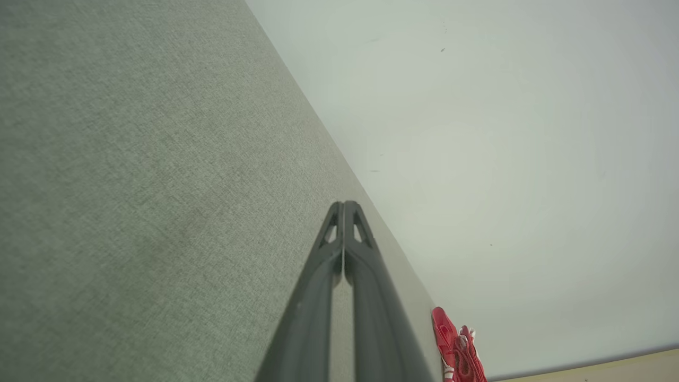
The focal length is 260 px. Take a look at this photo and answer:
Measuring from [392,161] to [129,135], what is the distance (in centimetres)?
56.9

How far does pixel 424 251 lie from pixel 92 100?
2.666 ft

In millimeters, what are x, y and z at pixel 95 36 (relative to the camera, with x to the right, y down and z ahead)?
(-154, -105, 150)

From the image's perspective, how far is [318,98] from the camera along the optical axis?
1.887 ft

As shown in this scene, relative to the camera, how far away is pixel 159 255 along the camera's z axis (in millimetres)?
143

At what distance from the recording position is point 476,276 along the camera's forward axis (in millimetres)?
852

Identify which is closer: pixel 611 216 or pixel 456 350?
pixel 456 350

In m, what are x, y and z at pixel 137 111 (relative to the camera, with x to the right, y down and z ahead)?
(-0.130, -0.059, 0.158)

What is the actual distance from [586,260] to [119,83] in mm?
1151

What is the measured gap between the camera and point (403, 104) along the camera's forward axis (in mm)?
575

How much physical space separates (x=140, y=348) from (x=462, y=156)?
68.0 centimetres

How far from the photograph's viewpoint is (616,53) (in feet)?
1.573

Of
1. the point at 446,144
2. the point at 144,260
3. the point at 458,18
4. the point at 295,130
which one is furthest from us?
the point at 446,144

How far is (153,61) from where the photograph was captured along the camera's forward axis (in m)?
0.183

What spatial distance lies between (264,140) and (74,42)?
6.18 inches

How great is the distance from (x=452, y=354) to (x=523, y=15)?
2.290ft

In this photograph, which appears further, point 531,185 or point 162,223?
point 531,185

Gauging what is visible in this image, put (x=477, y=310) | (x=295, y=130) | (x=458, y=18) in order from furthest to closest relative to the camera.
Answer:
1. (x=477, y=310)
2. (x=458, y=18)
3. (x=295, y=130)

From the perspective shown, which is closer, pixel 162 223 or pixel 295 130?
pixel 162 223

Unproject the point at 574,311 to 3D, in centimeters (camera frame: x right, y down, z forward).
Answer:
(86.0, 39.7, 89.1)

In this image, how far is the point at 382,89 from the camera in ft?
1.836

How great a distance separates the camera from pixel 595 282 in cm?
81.1

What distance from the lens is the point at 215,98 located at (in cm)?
22.9
